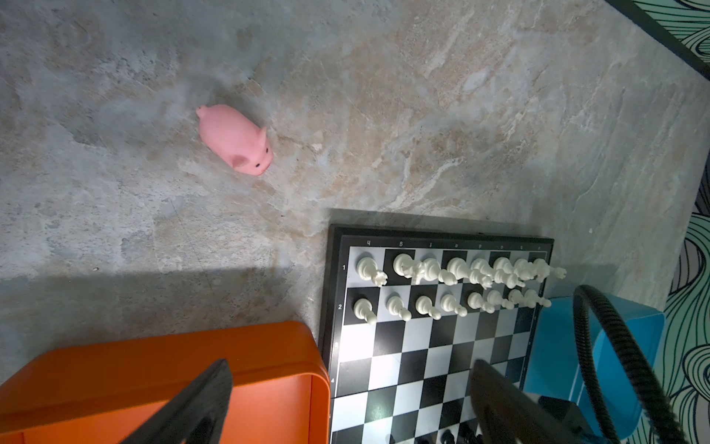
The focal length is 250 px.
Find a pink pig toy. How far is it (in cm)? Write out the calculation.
Pixel: (230, 134)
Endpoints: (221, 157), (245, 117)
Apparent span = √((245 − 221)² + (157 − 117)²) = 47 px
Real span ≈ 2.8 cm
Distance = focal length × real span / apparent span = 250 × 2.8 / 47 = 14.9 cm
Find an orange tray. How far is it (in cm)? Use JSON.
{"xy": [85, 393], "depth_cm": 12.8}
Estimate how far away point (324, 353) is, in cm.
21.5
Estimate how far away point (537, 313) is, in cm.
31.2
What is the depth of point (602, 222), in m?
0.36
